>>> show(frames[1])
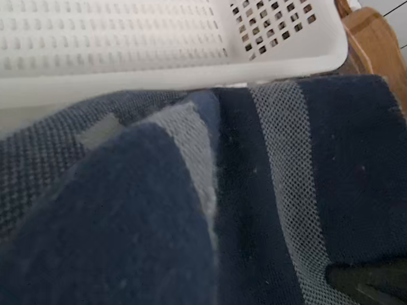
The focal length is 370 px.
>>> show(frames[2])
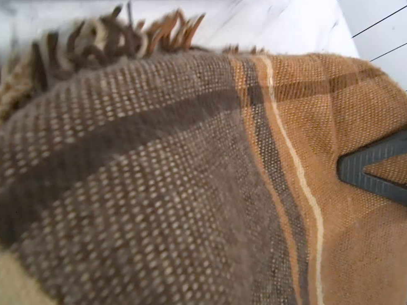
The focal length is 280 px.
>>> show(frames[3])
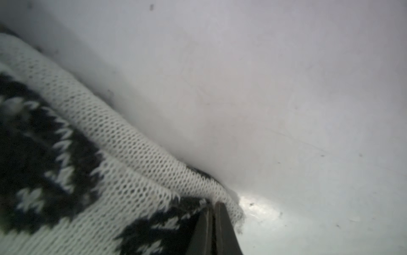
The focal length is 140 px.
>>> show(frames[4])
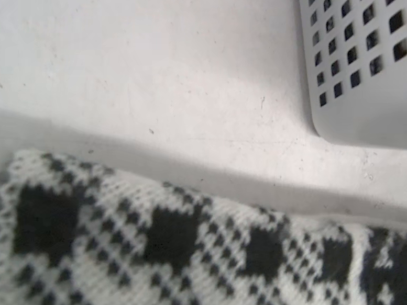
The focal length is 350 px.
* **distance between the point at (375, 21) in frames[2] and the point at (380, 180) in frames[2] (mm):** 554
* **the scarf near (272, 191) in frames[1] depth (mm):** 191
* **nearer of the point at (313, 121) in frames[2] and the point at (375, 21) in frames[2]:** point at (313, 121) in frames[2]
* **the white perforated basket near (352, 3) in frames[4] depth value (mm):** 160
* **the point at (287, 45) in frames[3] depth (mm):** 87
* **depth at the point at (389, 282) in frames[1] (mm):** 198
